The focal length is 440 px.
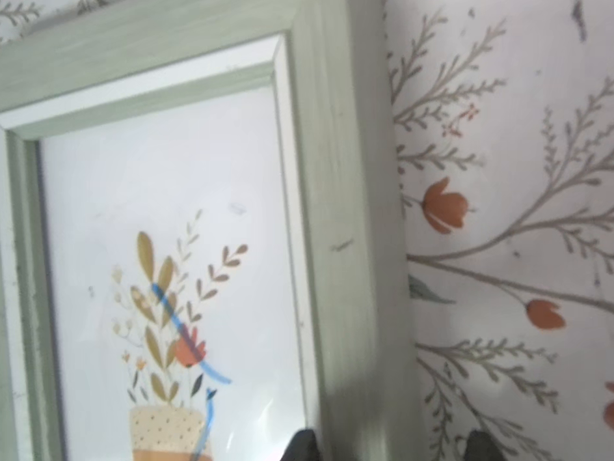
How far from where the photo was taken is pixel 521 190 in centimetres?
9.0

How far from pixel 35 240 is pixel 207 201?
0.068 meters

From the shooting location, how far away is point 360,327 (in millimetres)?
95

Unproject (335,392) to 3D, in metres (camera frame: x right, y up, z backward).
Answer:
(0.007, -0.033, -0.099)

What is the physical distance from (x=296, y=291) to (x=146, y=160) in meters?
0.067

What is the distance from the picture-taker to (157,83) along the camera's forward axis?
0.123 meters

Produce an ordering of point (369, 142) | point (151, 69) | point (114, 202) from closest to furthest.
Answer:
point (369, 142) < point (151, 69) < point (114, 202)

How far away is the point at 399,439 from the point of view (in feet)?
0.317

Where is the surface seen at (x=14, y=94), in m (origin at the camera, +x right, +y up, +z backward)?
(-0.086, 0.039, -0.151)

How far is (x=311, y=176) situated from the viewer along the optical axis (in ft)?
0.327

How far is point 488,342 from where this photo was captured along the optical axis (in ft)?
0.316

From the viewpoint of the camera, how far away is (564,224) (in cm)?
8.6

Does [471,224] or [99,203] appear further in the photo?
[99,203]

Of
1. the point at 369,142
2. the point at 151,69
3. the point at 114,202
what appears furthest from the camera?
the point at 114,202

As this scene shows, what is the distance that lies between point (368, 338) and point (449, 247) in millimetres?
28

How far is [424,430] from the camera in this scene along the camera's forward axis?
10.6 cm

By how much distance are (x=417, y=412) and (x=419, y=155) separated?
0.058 m

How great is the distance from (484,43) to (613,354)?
6.9 centimetres

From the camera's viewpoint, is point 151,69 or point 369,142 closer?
point 369,142

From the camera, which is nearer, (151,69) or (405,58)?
(405,58)

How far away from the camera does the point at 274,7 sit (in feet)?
0.337

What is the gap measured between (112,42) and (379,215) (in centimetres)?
8.7

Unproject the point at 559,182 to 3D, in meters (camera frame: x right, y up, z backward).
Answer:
(0.055, 0.010, -0.085)
